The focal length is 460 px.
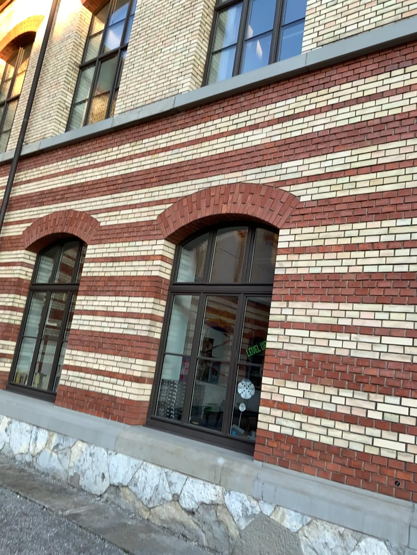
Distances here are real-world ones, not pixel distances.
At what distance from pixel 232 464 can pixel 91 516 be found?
1518mm

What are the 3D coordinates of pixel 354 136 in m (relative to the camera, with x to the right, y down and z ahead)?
(1.47, -1.36, 4.65)

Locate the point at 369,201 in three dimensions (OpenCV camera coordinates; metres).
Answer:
(1.52, -0.66, 4.34)

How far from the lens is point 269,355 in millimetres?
4598

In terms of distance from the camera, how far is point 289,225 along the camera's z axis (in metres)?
4.84

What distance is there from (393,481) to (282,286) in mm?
1974

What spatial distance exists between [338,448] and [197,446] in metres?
1.52

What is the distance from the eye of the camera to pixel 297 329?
14.7 ft

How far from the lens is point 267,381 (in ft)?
14.8

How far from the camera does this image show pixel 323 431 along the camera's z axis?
408 cm

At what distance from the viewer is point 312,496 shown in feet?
12.8

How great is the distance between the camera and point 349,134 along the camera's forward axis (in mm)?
4695

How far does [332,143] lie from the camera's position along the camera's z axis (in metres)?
4.79

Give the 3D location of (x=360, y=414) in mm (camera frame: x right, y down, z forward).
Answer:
(1299, 1214, 3926)

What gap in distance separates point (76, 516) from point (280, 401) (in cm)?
232

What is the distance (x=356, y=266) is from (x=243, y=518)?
2.52 meters

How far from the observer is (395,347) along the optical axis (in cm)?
387
